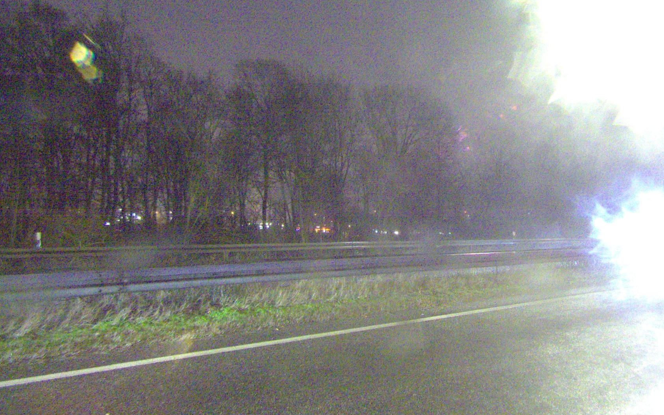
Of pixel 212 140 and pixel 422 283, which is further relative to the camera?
pixel 212 140

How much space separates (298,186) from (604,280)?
19.5 metres

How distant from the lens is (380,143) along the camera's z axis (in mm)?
21664

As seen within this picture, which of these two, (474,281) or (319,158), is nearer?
(474,281)

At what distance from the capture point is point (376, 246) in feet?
66.9

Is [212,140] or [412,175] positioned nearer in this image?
[212,140]

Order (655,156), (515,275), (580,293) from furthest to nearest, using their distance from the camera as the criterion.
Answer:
(655,156), (515,275), (580,293)

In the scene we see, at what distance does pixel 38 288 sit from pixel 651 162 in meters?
18.1

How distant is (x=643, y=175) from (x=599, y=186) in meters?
22.9

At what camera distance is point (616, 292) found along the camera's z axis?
7607 mm

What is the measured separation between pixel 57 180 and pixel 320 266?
1051 inches

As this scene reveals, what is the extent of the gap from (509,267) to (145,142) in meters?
38.9

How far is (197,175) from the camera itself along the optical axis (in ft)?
72.3

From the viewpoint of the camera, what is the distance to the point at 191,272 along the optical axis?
18.6ft

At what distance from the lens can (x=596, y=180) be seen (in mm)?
32131

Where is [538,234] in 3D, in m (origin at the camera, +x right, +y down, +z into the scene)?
(17.34, 2.15, 31.57)

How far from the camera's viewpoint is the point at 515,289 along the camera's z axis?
7.64 m

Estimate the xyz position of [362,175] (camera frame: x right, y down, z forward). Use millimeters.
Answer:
(1738, -1748, 21710)

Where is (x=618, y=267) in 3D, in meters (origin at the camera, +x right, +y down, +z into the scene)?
(8.50, 1.71, 11.05)

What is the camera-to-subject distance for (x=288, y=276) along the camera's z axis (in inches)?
250

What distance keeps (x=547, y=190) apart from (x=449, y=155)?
912 inches

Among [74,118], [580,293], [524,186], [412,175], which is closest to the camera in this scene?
[580,293]

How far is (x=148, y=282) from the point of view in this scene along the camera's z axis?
17.5 ft
